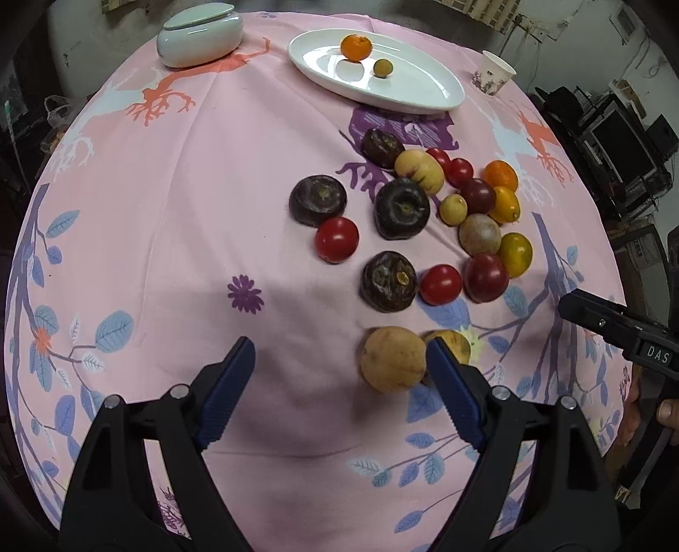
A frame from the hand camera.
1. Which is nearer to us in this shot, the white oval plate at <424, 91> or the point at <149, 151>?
the point at <149, 151>
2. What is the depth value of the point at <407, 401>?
16.1 centimeters
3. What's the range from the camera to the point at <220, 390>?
7.5 centimeters
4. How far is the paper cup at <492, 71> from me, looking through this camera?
30.0 centimeters
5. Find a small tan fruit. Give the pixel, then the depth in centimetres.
<382, 68>, 27.7 centimeters
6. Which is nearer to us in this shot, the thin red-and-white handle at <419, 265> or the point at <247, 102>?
I don't see any thin red-and-white handle in this image.
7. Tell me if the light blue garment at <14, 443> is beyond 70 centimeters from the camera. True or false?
I'd need a view that shows the light blue garment, and this one doesn't.
